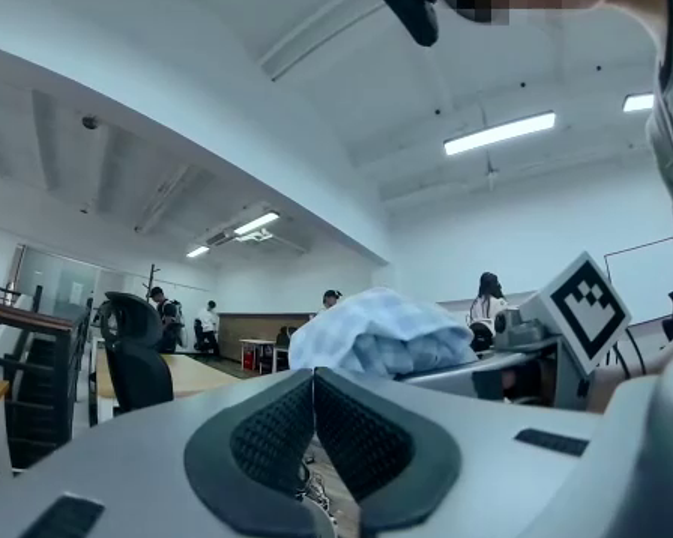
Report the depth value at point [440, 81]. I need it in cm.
About 179.5cm

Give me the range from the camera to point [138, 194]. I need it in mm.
About 3519mm

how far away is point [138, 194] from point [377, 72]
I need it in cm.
About 485.2cm

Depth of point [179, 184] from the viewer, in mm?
About 3155mm

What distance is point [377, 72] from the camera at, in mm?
About 1845mm

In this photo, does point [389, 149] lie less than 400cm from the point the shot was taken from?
Yes

